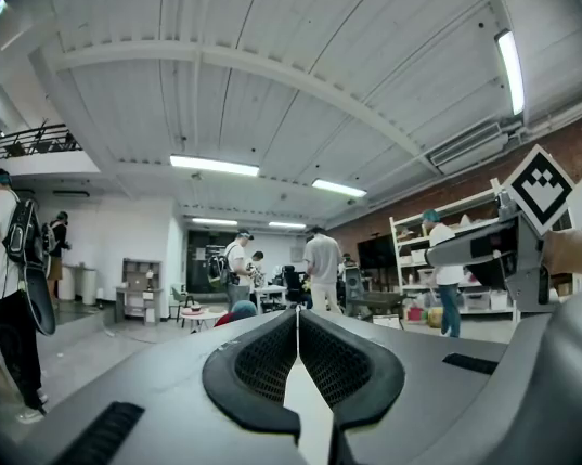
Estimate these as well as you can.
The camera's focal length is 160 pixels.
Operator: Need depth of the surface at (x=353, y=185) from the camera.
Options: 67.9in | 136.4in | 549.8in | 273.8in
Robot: 136.4in
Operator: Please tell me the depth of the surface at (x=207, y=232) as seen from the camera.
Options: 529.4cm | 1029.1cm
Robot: 529.4cm
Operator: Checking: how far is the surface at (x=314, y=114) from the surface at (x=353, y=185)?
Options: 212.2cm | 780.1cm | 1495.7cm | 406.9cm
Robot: 212.2cm
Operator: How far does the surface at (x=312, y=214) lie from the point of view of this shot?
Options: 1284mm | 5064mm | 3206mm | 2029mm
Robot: 5064mm
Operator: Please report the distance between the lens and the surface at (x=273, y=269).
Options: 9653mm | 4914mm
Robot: 4914mm
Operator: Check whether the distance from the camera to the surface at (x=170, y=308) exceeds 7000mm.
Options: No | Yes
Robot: No
